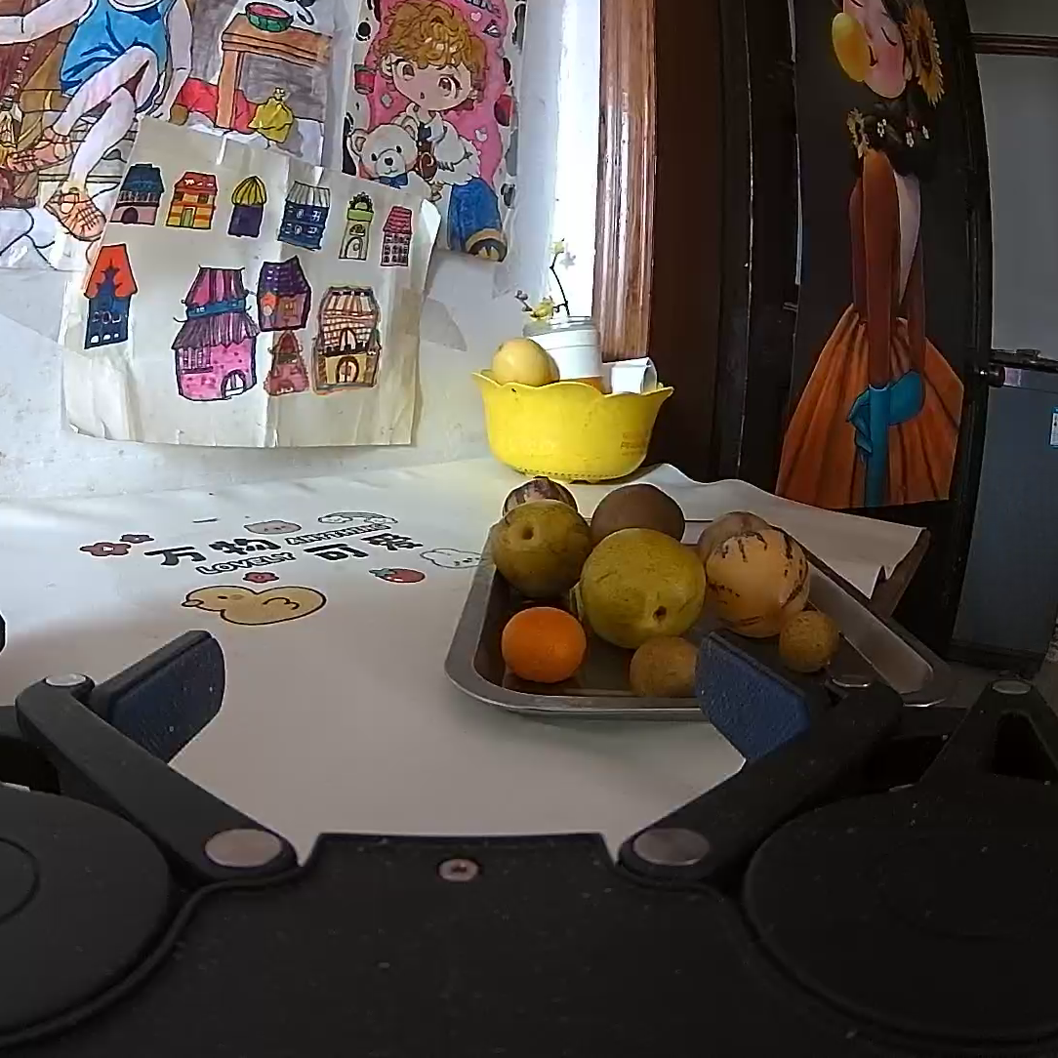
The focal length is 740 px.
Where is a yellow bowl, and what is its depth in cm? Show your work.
Pixel: (567, 429)
Endpoints: (486, 423), (650, 436)
Apparent span = sqrt((650 - 486)^2 + (436 - 423)^2) = 165 px
True span ≈ 16.8 cm
Distance = focal length * true span / apparent span = 740 * 16.8 / 165 = 75.3 cm
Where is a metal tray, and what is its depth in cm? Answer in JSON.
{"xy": [876, 650], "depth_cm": 28.1}
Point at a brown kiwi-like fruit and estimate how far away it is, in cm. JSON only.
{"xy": [632, 505], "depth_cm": 44.2}
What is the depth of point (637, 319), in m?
0.821
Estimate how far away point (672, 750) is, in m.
0.228
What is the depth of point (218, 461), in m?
0.596
